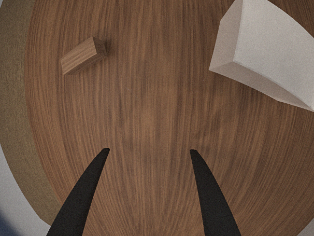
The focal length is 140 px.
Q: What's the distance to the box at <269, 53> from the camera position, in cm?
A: 4.8 cm
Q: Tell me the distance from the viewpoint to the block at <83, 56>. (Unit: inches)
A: 3.9 in
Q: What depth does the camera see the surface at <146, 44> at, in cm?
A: 10.9 cm
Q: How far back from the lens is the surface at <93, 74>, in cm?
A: 12.3 cm
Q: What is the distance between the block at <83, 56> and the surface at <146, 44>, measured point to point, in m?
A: 0.058 m
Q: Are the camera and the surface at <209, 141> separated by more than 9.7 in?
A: no
